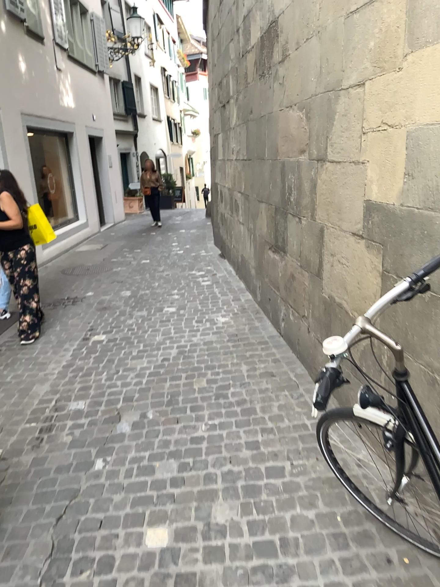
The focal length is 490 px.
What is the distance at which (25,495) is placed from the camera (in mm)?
2361

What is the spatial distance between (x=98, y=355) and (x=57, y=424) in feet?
3.30

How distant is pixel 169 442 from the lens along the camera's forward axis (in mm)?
2639

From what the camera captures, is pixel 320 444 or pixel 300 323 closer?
pixel 320 444

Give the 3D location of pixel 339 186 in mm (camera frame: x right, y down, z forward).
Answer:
(624, -526, 2553)

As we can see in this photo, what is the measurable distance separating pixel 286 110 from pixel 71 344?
102 inches

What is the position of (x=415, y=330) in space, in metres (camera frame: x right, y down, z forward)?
(0.74, 0.16, 1.86)

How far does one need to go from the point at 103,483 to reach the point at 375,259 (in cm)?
166

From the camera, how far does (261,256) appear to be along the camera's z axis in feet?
14.6

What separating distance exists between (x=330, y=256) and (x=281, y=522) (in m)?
1.42

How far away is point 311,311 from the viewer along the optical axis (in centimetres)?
311

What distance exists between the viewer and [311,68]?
2.81m

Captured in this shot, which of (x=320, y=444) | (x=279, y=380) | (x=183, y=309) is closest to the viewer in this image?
(x=320, y=444)

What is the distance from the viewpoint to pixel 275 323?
4.14 metres

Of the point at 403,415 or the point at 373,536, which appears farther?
the point at 373,536

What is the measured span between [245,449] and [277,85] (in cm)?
251

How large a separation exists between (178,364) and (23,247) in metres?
1.81

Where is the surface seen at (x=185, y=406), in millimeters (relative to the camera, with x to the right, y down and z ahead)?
(-204, 725, 3000)

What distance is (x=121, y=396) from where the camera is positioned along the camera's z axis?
3207mm

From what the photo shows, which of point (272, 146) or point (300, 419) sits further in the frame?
point (272, 146)

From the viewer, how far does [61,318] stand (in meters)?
4.90

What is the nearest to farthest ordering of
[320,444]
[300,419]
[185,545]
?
[320,444]
[185,545]
[300,419]

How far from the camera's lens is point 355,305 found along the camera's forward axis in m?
2.44
